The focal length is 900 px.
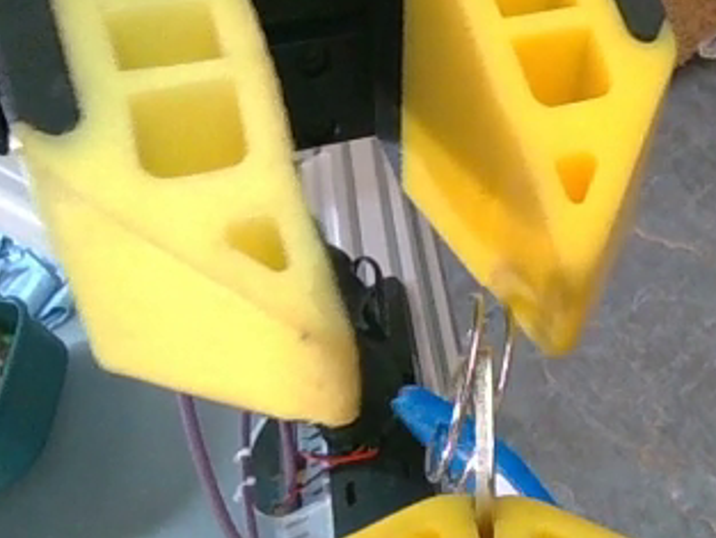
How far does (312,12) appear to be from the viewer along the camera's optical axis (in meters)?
0.15

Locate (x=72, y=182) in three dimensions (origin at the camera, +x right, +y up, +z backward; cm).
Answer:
(-2.7, 0.8, -8.9)

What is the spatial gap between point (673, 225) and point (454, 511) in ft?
1.60

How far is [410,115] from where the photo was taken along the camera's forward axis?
0.14m

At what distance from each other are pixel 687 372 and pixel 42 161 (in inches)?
17.44

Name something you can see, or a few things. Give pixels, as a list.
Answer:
- keyring (444, 422)

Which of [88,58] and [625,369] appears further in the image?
[625,369]

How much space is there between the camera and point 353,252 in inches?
27.61

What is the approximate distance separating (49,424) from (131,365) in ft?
2.36

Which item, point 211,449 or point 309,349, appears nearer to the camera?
point 309,349

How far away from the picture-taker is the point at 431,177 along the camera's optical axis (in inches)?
5.33

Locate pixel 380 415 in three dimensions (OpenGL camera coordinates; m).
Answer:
(0.016, -0.087, -0.550)

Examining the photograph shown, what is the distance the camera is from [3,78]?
3.65 inches

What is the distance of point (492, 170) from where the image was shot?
107 millimetres

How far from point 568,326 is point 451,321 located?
1.658ft

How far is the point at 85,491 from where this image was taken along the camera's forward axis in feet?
2.35

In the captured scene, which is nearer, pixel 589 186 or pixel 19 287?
pixel 589 186

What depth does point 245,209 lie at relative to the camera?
0.09 m
